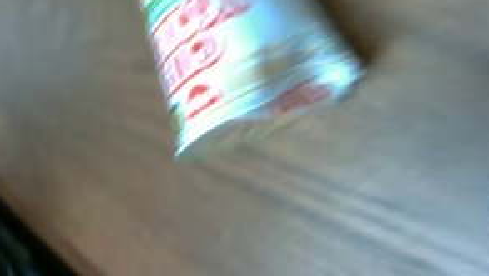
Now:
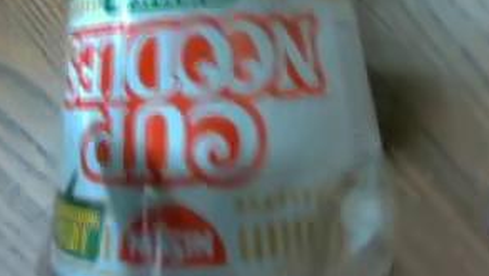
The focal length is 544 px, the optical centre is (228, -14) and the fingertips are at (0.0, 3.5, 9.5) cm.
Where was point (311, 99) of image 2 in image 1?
[246, 12]
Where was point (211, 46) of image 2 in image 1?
[190, 12]
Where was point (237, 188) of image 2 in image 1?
[220, 64]
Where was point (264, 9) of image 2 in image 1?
out of view
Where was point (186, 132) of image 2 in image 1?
[192, 51]
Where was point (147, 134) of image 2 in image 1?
[176, 64]
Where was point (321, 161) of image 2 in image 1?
[258, 38]
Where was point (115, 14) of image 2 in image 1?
[153, 19]
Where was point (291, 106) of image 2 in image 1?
[235, 19]
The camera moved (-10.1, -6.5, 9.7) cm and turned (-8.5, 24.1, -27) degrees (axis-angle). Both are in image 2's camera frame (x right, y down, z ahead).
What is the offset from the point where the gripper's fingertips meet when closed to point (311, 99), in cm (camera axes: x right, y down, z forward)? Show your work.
Same point in image 1: (246, 12)
Lens distortion: small
With the camera's turn undone = (246, 12) rotated by (8.5, -24.1, 27) degrees = (19, -119)
Disparity in x = 19 − 311 = -292 px
Pixels from centre = 19 − 228 = -209 px
Depth = (focal length × move right − pixels from centre × move ahead) / disparity = (544 × (-10.1) − (-209) × 9.7) / (-292) = (-5494.4 − (-2027.3)) / (-292) = -3467.1 / (-292) = 11.9 cm
Right of the camera = (x − centre x) × depth / focal length = (311 − 228) × 11.9 / 544 = 1.8 cm
Down from the camera = (y − centre y) × depth / focal length = (99 − (-14)) × 11.9 / 544 = 2.5 cm
From the fingertips = (right, down, depth) − fingertips = (1.8, 2.5, 11.9) − (0.0, 3.5, 9.5) = (1.8, -1.0, 2.4) cm
Would the fingertips close on that exact spot? no
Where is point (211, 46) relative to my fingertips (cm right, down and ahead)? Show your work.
Same point in image 1: (190, 12)
Lens distortion: small
With the camera's turn undone = (190, 12) rotated by (8.5, -24.1, 27) degrees = (-43, -151)
Disparity in x = -43 − 211 = -254 px
Pixels from centre = -43 − 228 = -271 px
Depth = (focal length × move right − pixels from centre × move ahead) / disparity = (544 × (-10.1) − (-271) × 9.7) / (-254) = (-5494.4 − (-2628.7)) / (-254) = -2865.7 / (-254) = 11.3 cm
Right of the camera = (x − centre x) × depth / focal length = (211 − 228) × 11.3 / 544 = -0.4 cm
Down from the camera = (y − centre y) × depth / focal length = (46 − (-14)) × 11.3 / 544 = 1.2 cm
From the fingertips = (right, down, depth) − fingertips = (-0.4, 1.2, 11.3) − (0.0, 3.5, 9.5) = (-0.4, -2.3, 1.8) cm
Would the fingertips close on that exact spot? no
